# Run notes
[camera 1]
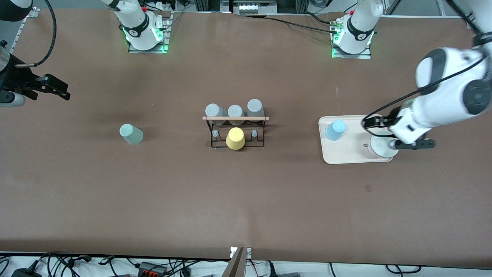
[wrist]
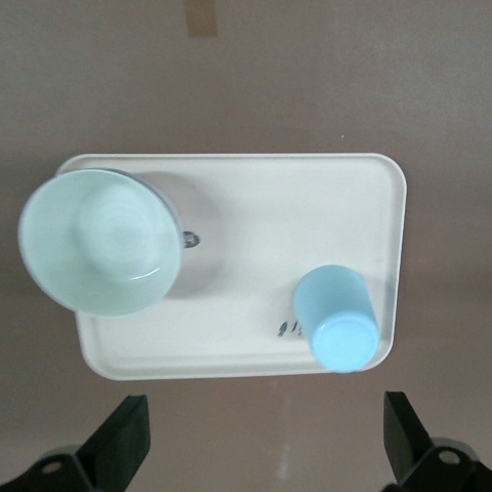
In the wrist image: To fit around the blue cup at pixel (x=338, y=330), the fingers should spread 60 millimeters.
